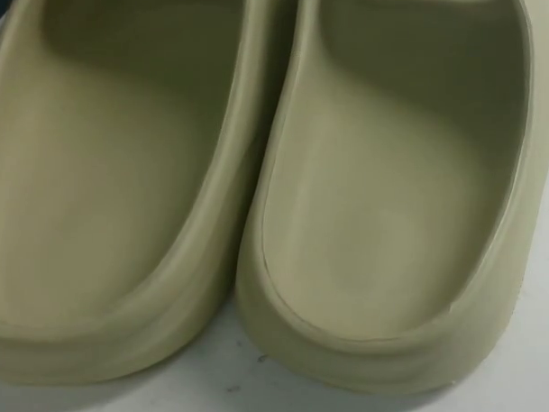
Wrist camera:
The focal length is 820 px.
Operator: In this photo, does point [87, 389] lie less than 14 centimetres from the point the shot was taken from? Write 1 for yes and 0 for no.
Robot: 0
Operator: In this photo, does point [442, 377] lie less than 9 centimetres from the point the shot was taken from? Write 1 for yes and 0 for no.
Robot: 0
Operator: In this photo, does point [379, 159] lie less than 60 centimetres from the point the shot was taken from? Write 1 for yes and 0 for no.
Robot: 1
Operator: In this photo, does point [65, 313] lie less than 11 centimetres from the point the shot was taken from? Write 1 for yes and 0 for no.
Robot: 0
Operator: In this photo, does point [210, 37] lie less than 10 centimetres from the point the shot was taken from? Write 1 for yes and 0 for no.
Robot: 0
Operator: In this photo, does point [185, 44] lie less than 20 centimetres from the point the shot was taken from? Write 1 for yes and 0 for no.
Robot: 0
